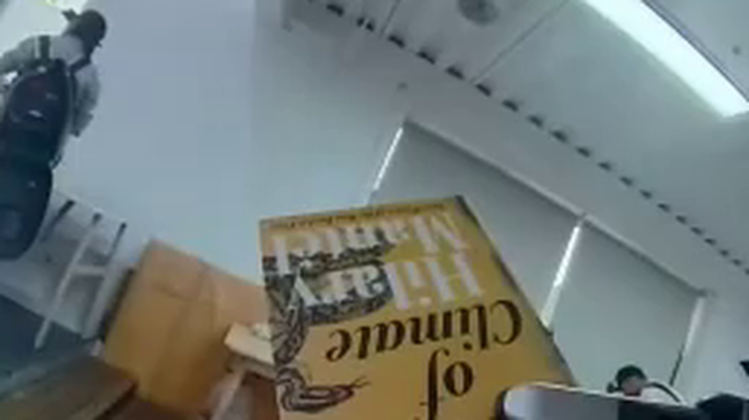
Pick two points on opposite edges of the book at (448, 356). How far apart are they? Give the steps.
Physical size ≈ 17.1 cm
Edges: (268, 368), (559, 350)
Size in the image = √((559 - 268)² + (368 - 350)²) = 292 px
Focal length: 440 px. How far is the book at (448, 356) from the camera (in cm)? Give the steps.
Distance from the camera = focal length · physical size / size in the image = 440 · 17.1 / 292 = 25.8 cm
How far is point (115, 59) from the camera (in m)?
2.65
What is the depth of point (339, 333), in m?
0.26
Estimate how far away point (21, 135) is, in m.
1.57
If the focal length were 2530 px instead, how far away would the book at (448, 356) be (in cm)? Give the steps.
Distance from the camera = focal length · physical size / size in the image = 2530 · 17.1 / 292 = 148.2 cm
